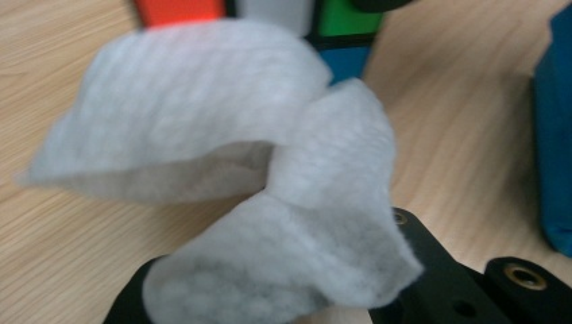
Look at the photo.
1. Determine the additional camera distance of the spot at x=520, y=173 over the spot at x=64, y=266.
around 3.4 cm
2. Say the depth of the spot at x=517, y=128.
around 15.1 cm
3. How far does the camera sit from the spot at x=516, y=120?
around 15.4 cm
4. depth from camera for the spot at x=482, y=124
around 15.1 cm
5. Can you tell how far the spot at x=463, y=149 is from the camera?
around 14.2 cm
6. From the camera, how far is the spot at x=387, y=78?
around 16.1 cm
